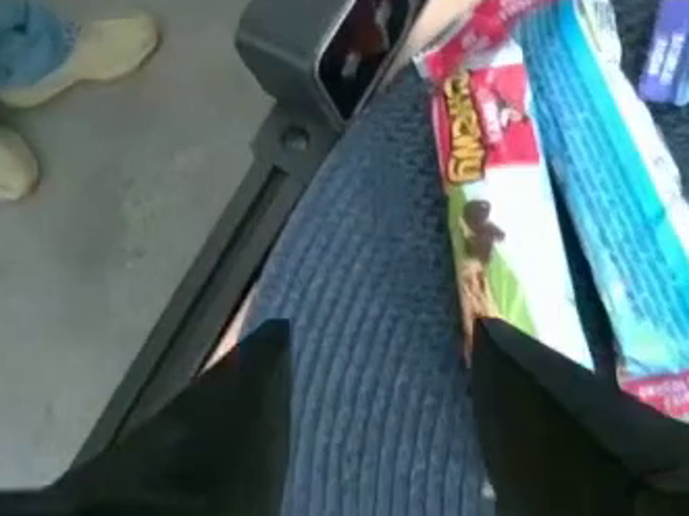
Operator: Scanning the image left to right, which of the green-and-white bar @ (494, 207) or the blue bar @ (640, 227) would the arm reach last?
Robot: the blue bar
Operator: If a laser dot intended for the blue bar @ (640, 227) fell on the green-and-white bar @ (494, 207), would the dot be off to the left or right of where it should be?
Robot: left
